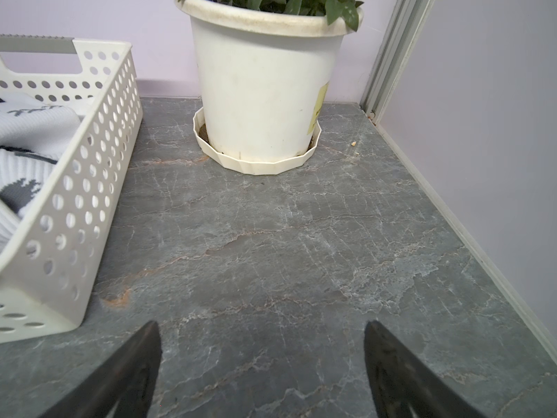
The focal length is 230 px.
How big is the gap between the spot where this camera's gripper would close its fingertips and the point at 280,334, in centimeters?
7.8

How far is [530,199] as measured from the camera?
0.231 meters

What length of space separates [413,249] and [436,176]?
0.131m

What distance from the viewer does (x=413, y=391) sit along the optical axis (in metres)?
0.070

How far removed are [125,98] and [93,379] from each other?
261 mm

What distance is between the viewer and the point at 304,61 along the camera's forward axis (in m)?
0.192

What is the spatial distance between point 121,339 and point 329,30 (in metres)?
0.249

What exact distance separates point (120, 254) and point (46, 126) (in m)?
0.142

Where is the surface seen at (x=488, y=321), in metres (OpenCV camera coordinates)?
(0.162, 0.082, 0.198)

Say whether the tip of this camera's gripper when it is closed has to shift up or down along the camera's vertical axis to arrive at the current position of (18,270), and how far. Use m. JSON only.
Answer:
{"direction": "up", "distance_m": 0.021}

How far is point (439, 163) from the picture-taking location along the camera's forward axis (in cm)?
31.6

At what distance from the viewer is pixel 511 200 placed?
0.244 meters

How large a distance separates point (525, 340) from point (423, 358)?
3.40 inches

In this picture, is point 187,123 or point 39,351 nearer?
point 39,351

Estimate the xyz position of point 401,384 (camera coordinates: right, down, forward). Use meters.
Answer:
(0.037, 0.050, 0.076)

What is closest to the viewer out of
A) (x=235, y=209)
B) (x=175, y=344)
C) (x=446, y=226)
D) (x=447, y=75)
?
(x=175, y=344)

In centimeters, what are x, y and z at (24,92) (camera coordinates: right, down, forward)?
(-30.7, -13.0, 25.5)

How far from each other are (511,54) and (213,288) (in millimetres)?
357

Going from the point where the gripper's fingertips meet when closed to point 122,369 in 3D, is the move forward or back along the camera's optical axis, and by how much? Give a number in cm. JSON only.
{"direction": "back", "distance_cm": 2.7}

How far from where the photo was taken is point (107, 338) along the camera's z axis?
0.484 ft

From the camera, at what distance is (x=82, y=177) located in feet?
0.498

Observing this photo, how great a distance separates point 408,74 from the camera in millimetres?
373

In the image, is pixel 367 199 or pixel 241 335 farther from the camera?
pixel 367 199

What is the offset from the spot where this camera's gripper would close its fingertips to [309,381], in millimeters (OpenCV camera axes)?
(26, 53, 56)

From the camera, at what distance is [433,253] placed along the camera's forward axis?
23.5cm

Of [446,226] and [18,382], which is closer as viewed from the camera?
[18,382]

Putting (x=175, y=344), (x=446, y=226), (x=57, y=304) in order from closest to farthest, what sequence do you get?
(x=57, y=304), (x=175, y=344), (x=446, y=226)
